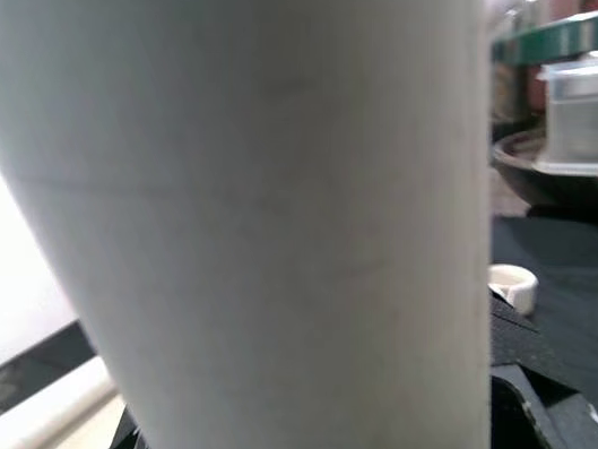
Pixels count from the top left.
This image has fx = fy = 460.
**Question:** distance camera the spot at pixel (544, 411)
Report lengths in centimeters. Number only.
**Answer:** 6.3

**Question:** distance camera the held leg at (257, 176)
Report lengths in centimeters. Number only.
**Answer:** 4.7

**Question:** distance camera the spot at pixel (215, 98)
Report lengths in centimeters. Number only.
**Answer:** 4.3

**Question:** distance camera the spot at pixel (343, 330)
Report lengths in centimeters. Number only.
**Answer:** 5.5

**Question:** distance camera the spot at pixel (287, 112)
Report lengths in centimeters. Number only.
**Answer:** 4.4

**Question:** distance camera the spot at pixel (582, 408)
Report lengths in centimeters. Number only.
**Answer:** 6.4

